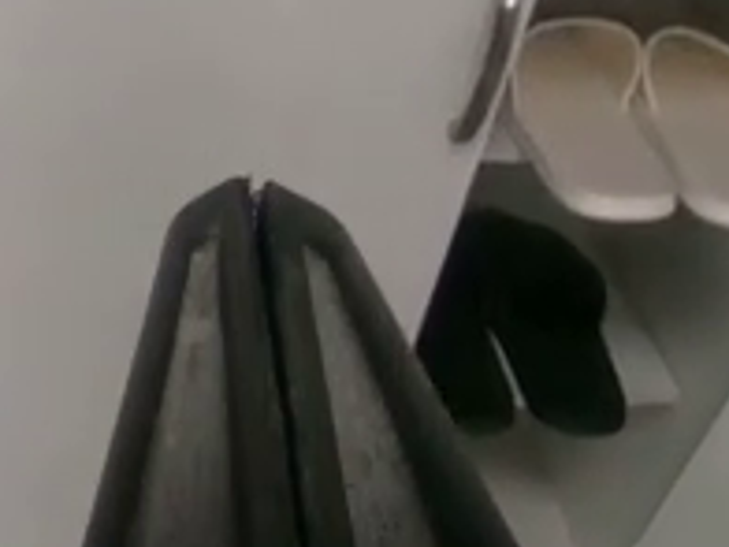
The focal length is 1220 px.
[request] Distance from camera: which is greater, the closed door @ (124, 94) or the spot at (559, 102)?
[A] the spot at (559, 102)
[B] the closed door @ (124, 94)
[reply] A
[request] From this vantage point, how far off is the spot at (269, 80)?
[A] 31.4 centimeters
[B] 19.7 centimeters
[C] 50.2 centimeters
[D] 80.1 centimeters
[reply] C
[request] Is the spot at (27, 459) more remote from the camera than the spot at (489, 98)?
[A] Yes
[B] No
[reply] A
